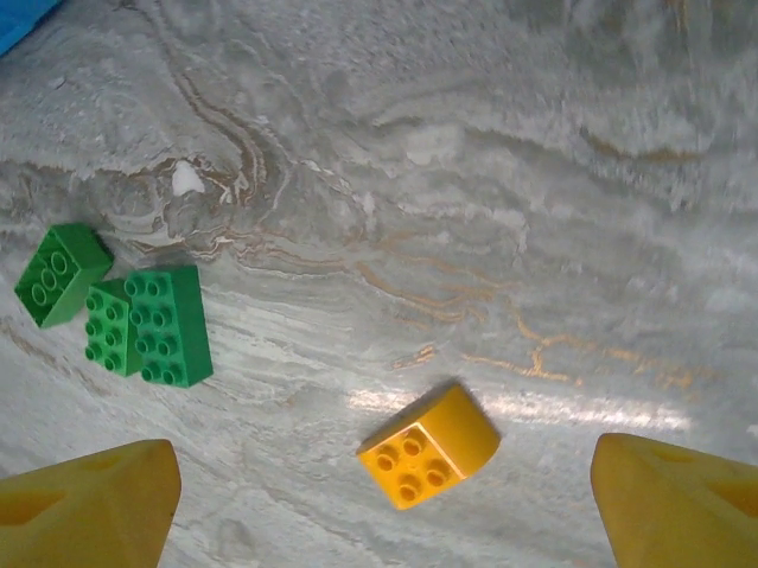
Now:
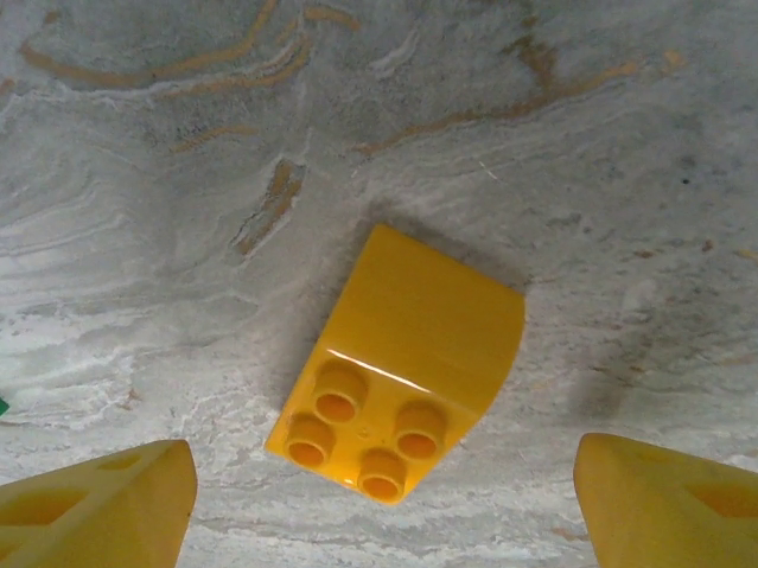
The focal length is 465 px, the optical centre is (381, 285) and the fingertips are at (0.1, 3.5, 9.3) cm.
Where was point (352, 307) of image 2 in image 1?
[437, 411]
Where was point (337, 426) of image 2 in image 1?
[405, 457]
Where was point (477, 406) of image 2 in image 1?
[465, 473]
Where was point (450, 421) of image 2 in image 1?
[452, 475]
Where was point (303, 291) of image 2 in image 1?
[410, 395]
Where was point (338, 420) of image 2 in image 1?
[409, 454]
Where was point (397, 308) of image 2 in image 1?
[451, 421]
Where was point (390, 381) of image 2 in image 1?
[434, 448]
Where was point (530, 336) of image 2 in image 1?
[497, 458]
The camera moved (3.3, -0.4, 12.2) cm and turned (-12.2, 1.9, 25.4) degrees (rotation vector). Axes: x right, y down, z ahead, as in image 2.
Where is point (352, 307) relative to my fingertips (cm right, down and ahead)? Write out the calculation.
Same point in image 1: (437, 411)
Lens distortion: small
Without the rotation = (437, 411) rotated by (12.2, -1.9, -25.4) degrees = (446, 280)
Parallax in x = 446 - 352 = 94 px
Pixels from centre = 446 - 381 = 65 px
Depth = (focal length · move right - pixels from centre · move ahead) / parallax = (465 · 3.3 - 65 · 12.2) / 94 = (1534.5 - 793) / 94 = 741.5 / 94 = 7.9 cm
Right of the camera = (x - centre x) · depth / focal length = (352 - 381) · 7.9 / 465 = -0.5 cm
Down from the camera = (y - centre y) · depth / focal length = (307 - 285) · 7.9 / 465 = 0.4 cm
From the fingertips = (right, down, depth) - fingertips = (-0.5, 0.4, 7.9) - (0.1, 3.5, 9.3) = (-0.6, -3.1, -1.4) cm
Between the fingers? no
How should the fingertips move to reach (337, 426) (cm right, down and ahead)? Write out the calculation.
Same point in image 1: (405, 457)
Lens distortion: small
Without the rotation = (405, 457) rotated by (12.2, -1.9, -25.4) degrees = (436, 332)
Parallax in x = 436 - 337 = 99 px
Pixels from centre = 436 - 381 = 55 px
Depth = (focal length · move right - pixels from centre · move ahead) / parallax = (465 · 3.3 - 55 · 12.2) / 99 = (1534.5 - 671) / 99 = 863.5 / 99 = 8.7 cm
Right of the camera = (x - centre x) · depth / focal length = (337 - 381) · 8.7 / 465 = -0.8 cm
Down from the camera = (y - centre y) · depth / focal length = (426 - 285) · 8.7 / 465 = 2.6 cm
From the fingertips = (right, down, depth) - fingertips = (-0.8, 2.6, 8.7) - (0.1, 3.5, 9.3) = (-0.9, -0.9, -0.6) cm
Between the fingers? maybe
